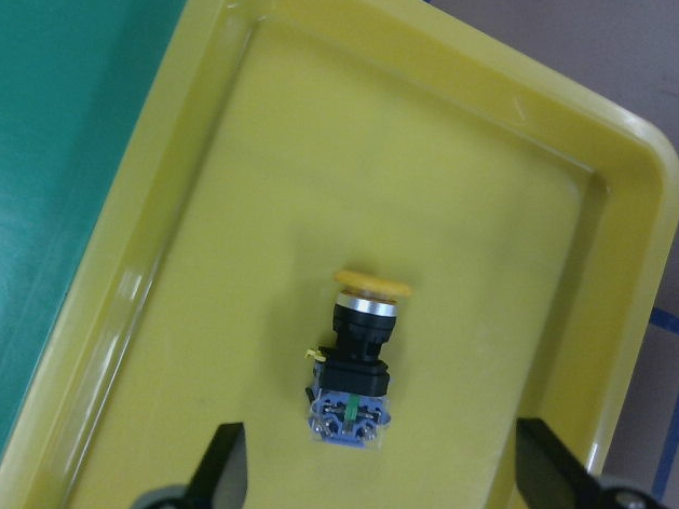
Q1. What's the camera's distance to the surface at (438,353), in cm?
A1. It's about 26 centimeters away.

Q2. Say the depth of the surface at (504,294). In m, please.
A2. Somewhere near 0.27 meters.

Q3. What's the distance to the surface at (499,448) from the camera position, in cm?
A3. Somewhere near 27 centimeters.

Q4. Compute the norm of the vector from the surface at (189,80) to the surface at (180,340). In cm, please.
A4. Estimated: 11 centimeters.

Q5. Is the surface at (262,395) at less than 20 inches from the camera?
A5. Yes

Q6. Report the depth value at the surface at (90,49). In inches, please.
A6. Looks like 9 inches.

